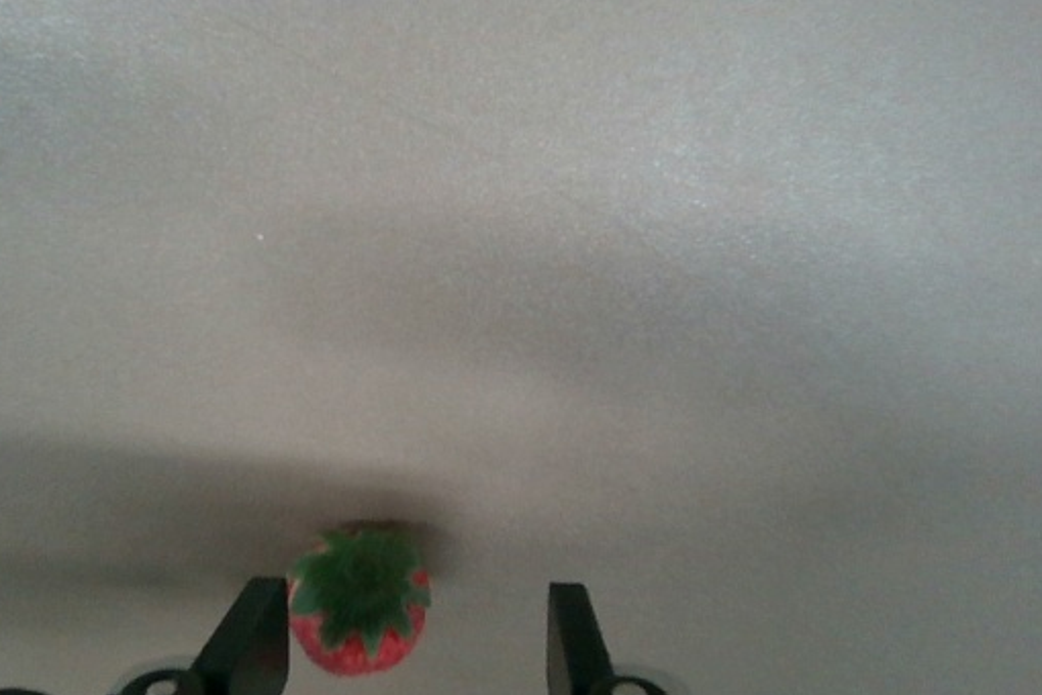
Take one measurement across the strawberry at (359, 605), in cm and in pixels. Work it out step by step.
Physical size ≈ 3.0 cm
Edges: (359, 530), (359, 673)
Size in pixels = 673 - 530 = 143 px
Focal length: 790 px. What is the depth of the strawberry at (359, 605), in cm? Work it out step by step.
Distance = focal length · physical size / size in pixels = 790 · 3.0 / 143 = 16.6 cm
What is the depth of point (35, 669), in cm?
18.4
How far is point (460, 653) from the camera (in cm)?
20.1
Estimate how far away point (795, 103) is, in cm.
17.9
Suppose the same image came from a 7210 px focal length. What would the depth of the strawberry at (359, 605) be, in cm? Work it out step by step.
Distance = focal length · physical size / size in pixels = 7210 · 3.0 / 143 = 151.3 cm
